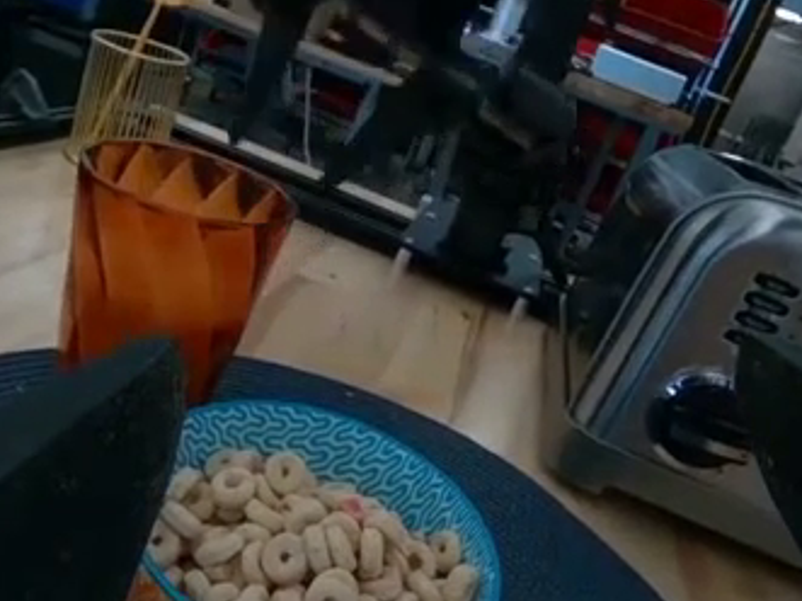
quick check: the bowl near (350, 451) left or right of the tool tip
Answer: Left
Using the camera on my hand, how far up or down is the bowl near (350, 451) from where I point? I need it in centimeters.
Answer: Down by 12.1 centimeters
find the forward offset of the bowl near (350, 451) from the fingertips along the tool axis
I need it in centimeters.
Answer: 15.5 centimeters
